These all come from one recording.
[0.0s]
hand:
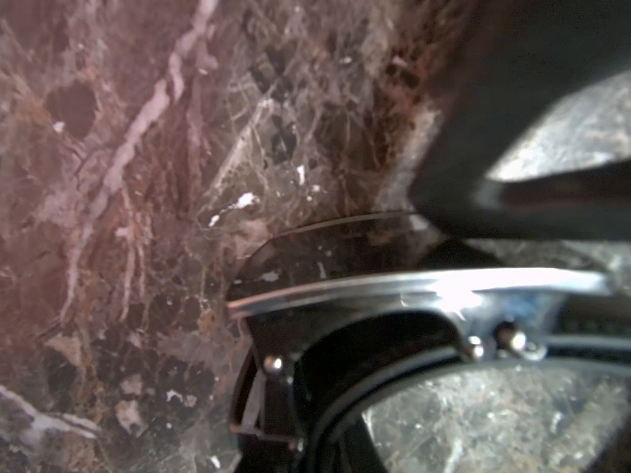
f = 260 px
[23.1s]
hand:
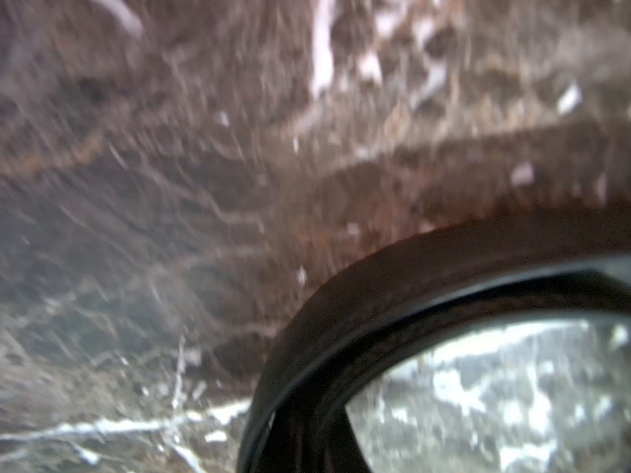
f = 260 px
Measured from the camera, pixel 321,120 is 75 mm away.
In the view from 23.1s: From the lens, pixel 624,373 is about 87 mm away.
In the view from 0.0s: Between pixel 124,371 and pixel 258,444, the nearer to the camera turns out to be pixel 258,444.
